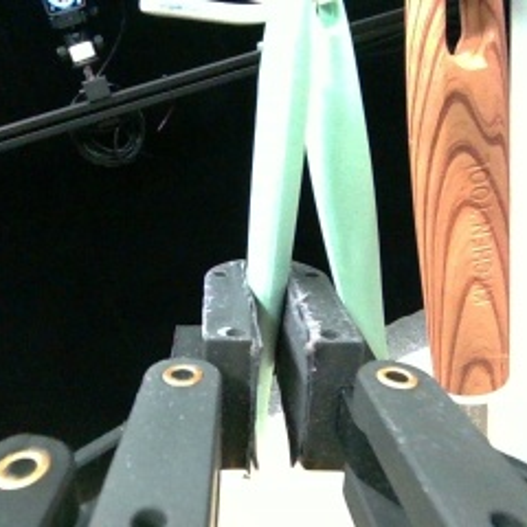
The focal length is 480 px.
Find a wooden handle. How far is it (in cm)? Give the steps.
Location: (457, 187)
Edge pixels: (456, 46), (464, 395)
Apparent size = √((464 − 456)² + (395 − 46)²) = 349 px
Physical size ≈ 8.4 cm
Distance from the camera = focal length × physical size ÷ apparent size = 480 × 8.4 ÷ 349 = 11.6 cm
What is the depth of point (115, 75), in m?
0.90
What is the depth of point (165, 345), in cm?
116.0
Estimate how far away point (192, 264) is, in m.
1.10
